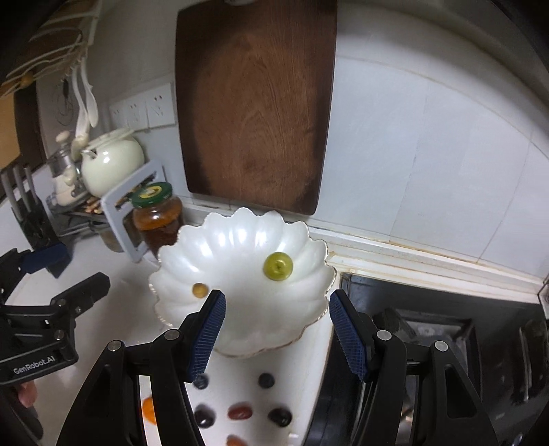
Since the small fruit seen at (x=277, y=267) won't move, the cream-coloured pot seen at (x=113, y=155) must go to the right in the image to meet it.
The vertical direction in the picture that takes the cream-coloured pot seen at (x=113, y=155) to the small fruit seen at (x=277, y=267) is down.
